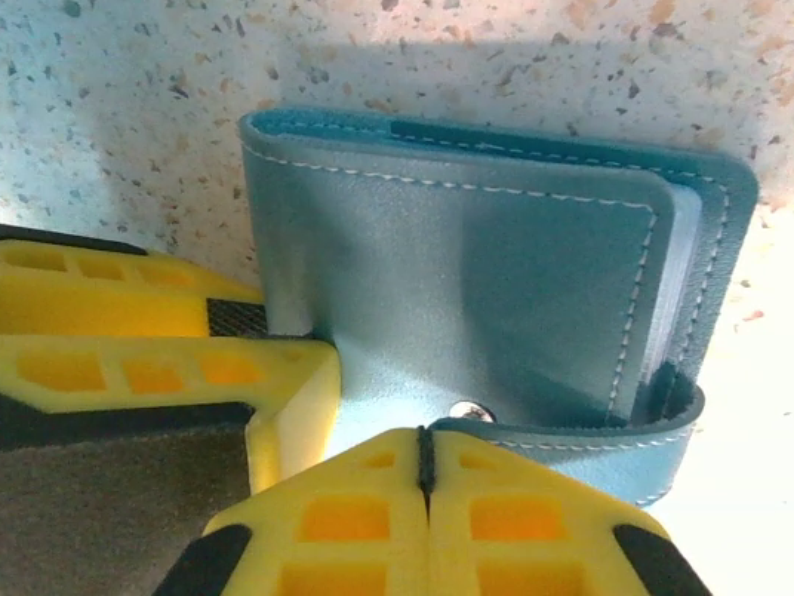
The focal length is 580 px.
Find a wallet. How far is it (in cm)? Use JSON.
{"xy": [513, 288], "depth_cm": 9.0}
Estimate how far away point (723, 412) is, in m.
0.112
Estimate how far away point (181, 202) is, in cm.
12.3
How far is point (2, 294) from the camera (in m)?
0.094
